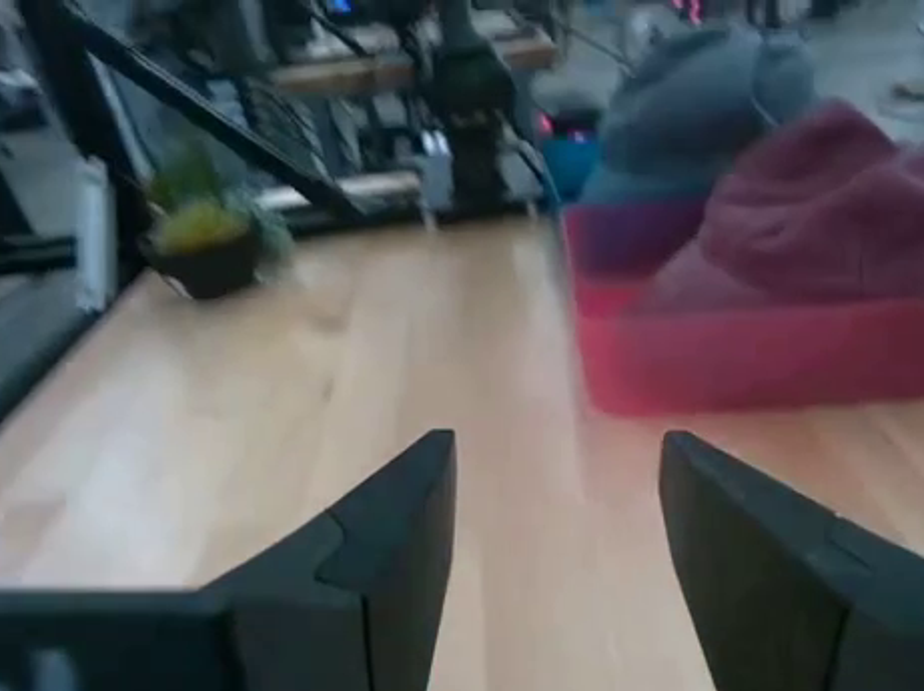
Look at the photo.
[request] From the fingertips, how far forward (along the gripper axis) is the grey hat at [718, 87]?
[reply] 38 centimetres
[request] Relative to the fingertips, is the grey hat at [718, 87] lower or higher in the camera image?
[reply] higher
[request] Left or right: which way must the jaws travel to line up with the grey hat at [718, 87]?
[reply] right
